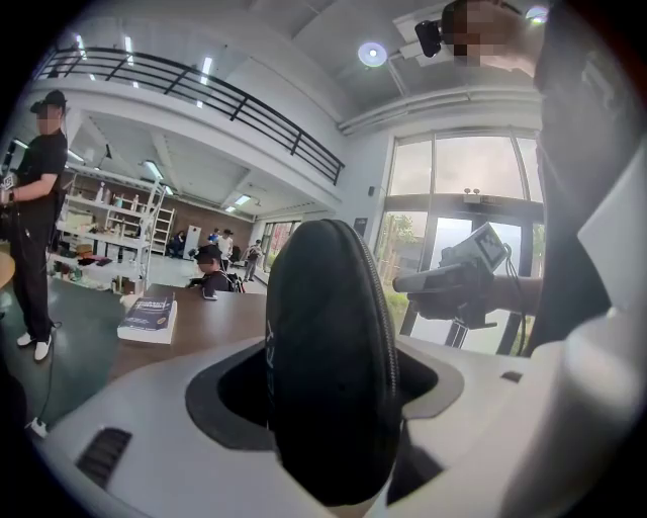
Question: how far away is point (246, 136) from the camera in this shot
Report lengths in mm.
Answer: 1797

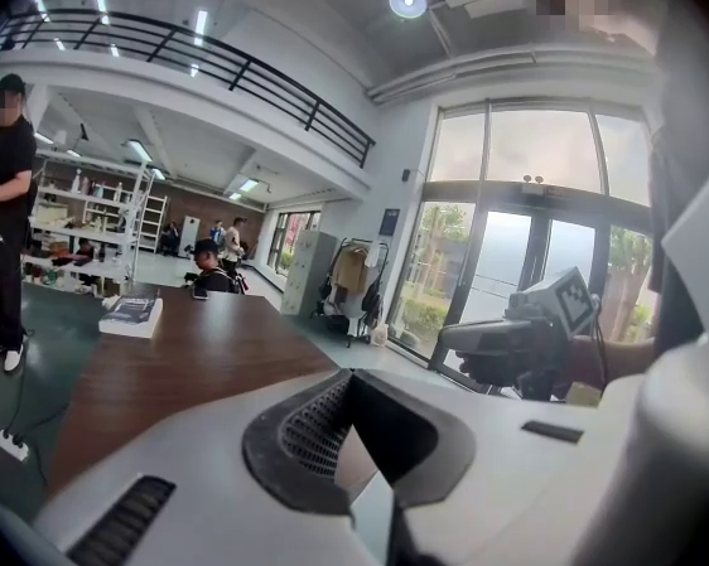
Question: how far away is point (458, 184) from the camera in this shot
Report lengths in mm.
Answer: 2406

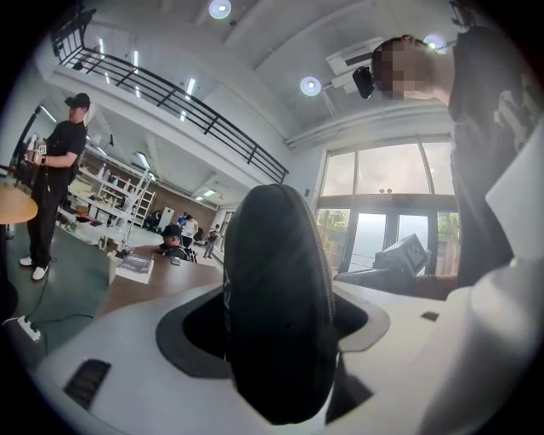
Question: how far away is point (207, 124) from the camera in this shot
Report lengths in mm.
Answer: 2413

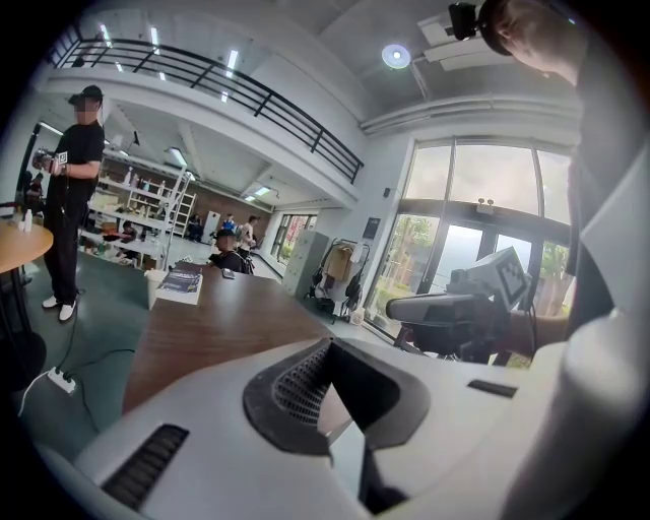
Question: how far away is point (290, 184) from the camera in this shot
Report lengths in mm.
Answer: 3749

